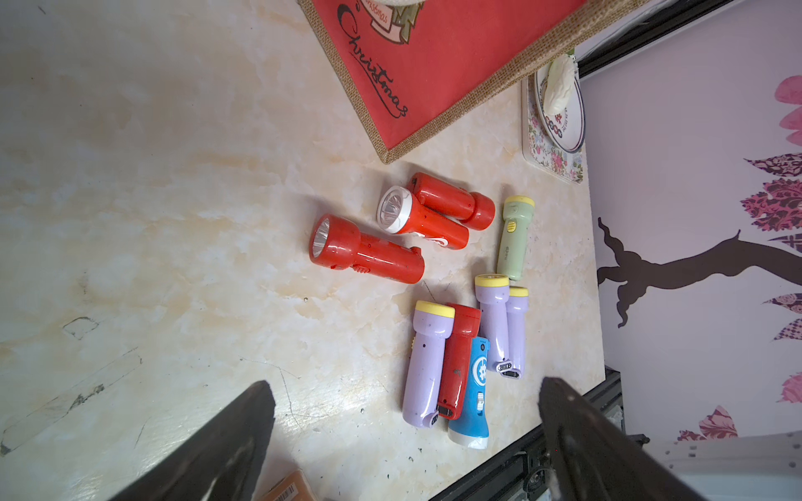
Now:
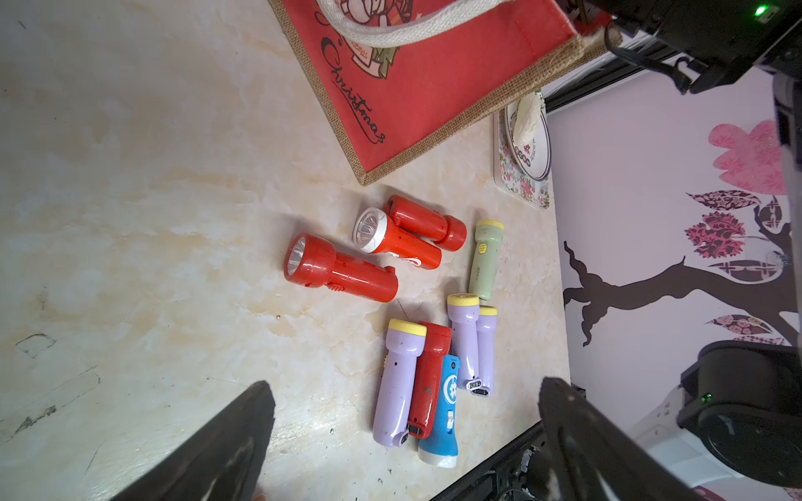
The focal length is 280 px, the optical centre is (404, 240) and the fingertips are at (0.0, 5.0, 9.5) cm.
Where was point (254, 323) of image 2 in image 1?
[283, 306]
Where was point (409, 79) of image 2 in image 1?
[433, 41]
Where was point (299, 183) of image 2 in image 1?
[321, 164]
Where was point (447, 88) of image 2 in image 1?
[475, 50]
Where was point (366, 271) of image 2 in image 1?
[391, 252]
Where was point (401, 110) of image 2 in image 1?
[424, 78]
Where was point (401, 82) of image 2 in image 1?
[424, 45]
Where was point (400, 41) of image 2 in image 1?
out of view
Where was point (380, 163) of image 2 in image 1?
[403, 138]
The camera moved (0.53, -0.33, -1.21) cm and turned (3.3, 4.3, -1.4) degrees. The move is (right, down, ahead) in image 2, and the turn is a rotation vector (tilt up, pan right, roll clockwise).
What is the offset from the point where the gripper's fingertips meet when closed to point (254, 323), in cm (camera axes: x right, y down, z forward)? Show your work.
In image 1: (283, 306)
Lens distortion: small
Without the rotation = (283, 306) rotated by (-3.3, -4.3, 1.4) degrees = (253, 323)
Disparity in x = 253 − 254 = -1 px, too small to triangulate
Estimated depth ≈ 25.2 cm
Right of the camera ≈ -13.5 cm
Down from the camera ≈ 7.1 cm
Offset = (right, down, depth) − fingertips = (-13.5, 7.1, 25.2) − (0.0, 5.0, 9.5) = (-13.5, 2.1, 15.7) cm
Would the fingertips close on that exact spot? no
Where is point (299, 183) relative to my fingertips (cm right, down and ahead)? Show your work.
In image 1: (321, 164)
Lens distortion: small
Without the rotation = (321, 164) rotated by (-3.3, -4.3, 1.4) degrees = (301, 177)
Disparity in y = 177 − 183 = -6 px, too small to triangulate
Estimated depth ≈ 29.3 cm
Right of the camera ≈ -11.0 cm
Down from the camera ≈ -5.5 cm
Offset = (right, down, depth) − fingertips = (-11.0, -5.5, 29.3) − (0.0, 5.0, 9.5) = (-11.0, -10.5, 19.8) cm
Would the fingertips close on that exact spot? no
